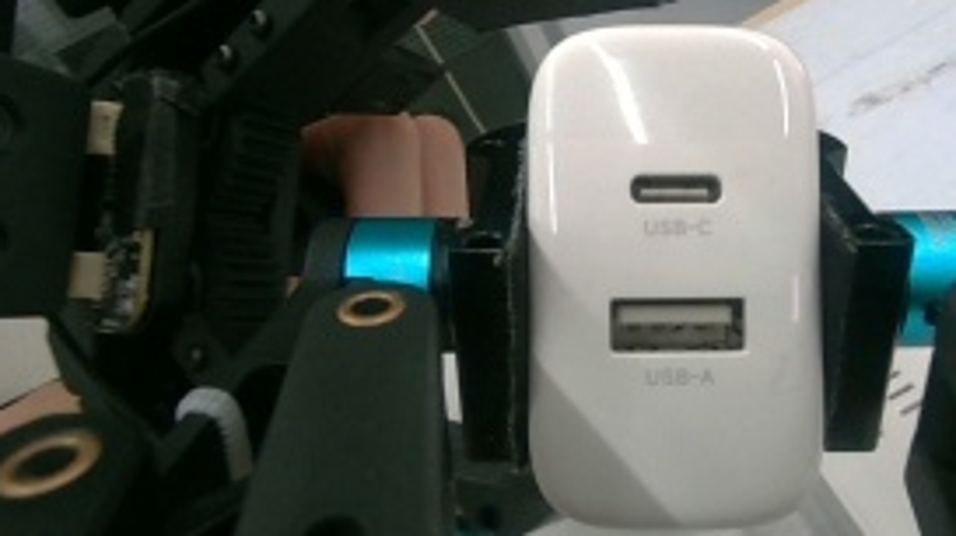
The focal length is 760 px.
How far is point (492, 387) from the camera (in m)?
0.092
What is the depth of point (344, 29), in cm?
14.0
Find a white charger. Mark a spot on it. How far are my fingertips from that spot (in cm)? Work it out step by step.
Where the fingertips would meet: pixel (647, 285), depth: about 11.2 cm
White charger: pixel (674, 180), depth: about 9.4 cm
Ahead = object depth - fingertip depth = 9.4 - 11.2 = -1.8 cm
Right of the fingertips: about 0.2 cm
Down from the fingertips: about -1.4 cm
Straight-line distance = sqrt(ahead^2 + right^2 + down^2) = sqrt((-1.8)^2 + 0.2^2 + (-1.4)^2) = 2.3 cm
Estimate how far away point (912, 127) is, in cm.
37.0
